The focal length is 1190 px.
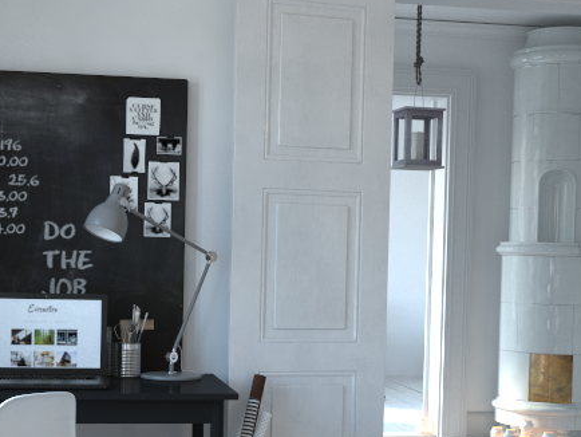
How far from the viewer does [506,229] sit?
8.22 metres

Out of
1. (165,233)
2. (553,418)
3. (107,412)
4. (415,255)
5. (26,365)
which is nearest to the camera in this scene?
(107,412)

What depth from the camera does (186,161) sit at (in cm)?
475

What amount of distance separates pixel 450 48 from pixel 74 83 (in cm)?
409

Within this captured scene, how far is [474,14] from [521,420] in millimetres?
2649

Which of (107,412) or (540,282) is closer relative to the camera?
(107,412)

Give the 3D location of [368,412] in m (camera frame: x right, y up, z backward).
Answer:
(0.32, -0.78, -4.78)

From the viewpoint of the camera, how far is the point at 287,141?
4681 mm

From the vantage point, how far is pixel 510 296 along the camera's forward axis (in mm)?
7824

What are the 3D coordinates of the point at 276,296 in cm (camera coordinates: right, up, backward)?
(-6, -31, -465)

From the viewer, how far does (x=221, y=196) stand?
15.7 ft

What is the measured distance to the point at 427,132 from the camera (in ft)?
20.9

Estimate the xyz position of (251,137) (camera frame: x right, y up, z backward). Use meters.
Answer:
(-0.15, 0.31, -4.63)

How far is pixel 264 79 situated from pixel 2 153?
1.05m

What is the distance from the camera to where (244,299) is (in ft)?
15.1

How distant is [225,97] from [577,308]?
3.69m

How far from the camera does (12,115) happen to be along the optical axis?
15.0 feet

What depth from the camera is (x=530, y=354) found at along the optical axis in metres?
7.68

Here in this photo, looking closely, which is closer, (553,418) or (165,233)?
(165,233)

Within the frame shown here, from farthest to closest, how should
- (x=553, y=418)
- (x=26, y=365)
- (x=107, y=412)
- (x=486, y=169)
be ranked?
(x=486, y=169)
(x=553, y=418)
(x=26, y=365)
(x=107, y=412)

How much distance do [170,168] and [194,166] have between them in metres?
0.12

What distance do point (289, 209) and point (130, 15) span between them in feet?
3.24
